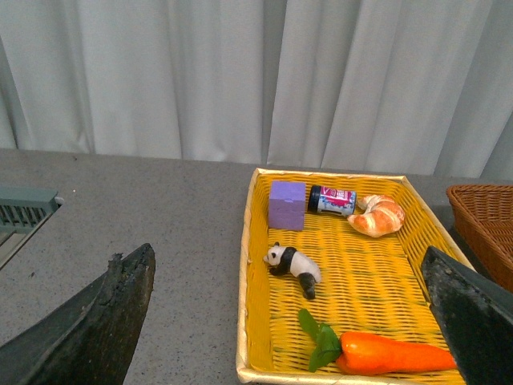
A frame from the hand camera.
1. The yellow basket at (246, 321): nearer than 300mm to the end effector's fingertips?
Yes.
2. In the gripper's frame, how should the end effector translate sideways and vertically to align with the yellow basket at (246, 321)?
20mm left; 197mm down.
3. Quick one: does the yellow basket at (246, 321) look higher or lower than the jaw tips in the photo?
Lower.
